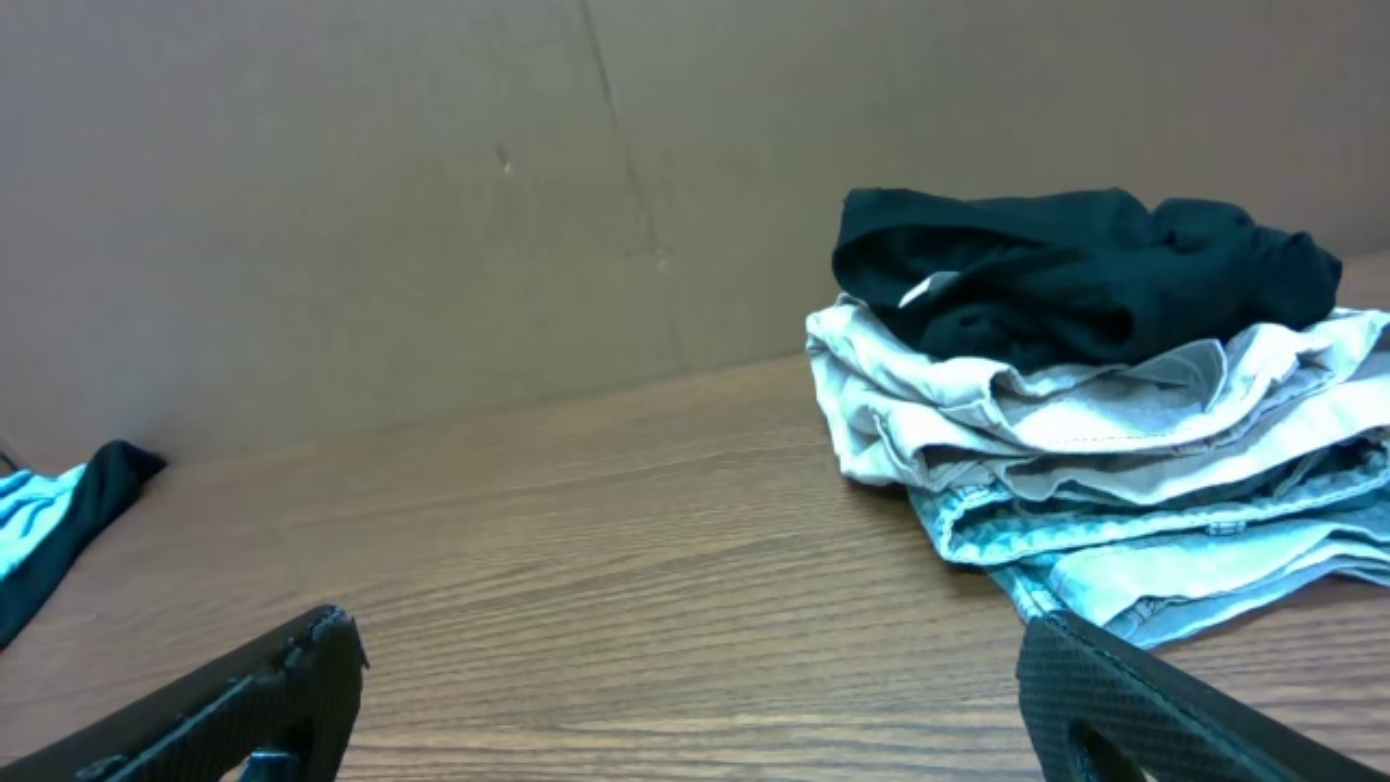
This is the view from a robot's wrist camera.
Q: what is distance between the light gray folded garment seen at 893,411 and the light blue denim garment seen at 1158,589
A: The distance is about 13.0 cm.
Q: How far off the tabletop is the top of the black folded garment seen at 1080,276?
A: It reaches 14.7 cm.
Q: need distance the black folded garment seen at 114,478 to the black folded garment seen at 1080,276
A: approx 87.5 cm
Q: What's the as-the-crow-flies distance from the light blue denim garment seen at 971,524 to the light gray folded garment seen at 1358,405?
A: About 15.2 cm, straight-line.
